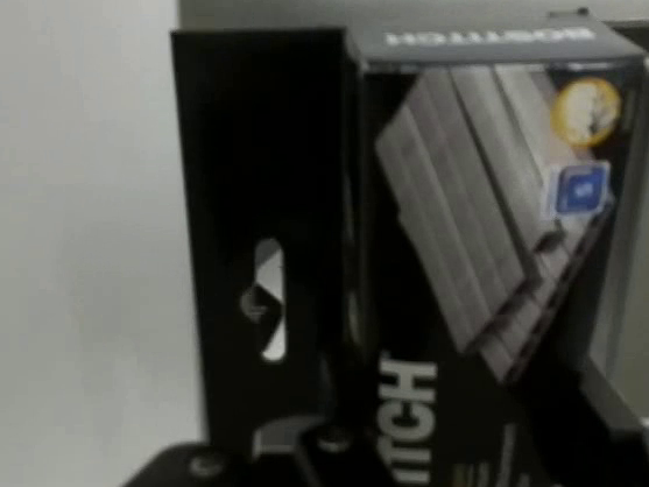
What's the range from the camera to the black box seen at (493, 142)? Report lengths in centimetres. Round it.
13 cm
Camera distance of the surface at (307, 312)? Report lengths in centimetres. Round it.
17 cm
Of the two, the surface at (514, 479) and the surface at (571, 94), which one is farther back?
The surface at (514, 479)
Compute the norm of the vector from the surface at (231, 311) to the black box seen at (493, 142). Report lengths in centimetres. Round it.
7 cm
